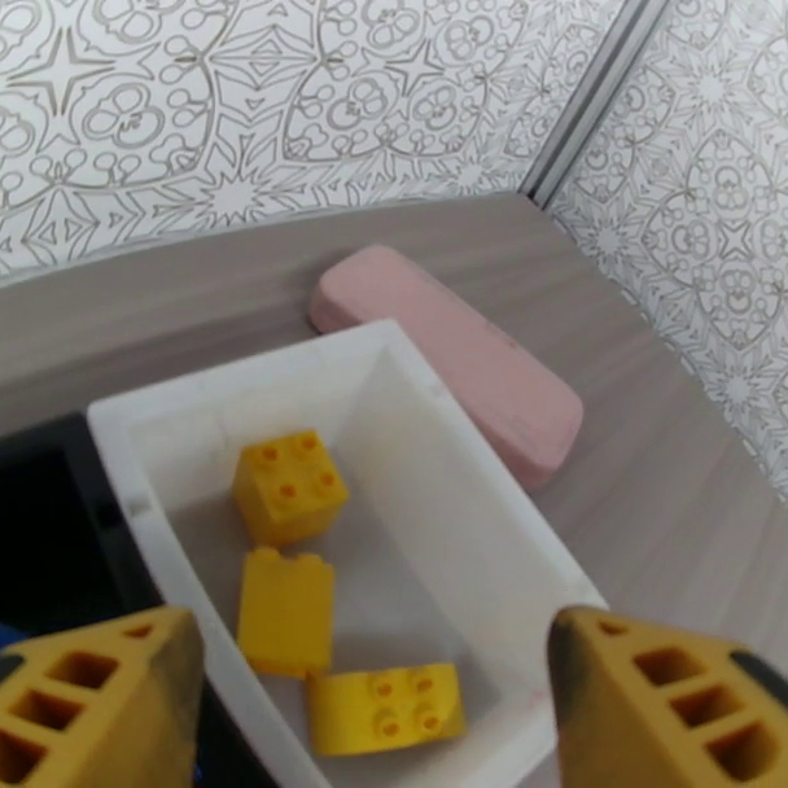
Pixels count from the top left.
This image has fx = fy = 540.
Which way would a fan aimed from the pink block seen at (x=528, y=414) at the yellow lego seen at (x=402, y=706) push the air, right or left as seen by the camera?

Left

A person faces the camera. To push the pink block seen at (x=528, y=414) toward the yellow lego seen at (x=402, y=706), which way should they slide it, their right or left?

Right

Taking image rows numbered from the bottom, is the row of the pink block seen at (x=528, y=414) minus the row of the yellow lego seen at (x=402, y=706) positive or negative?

Positive

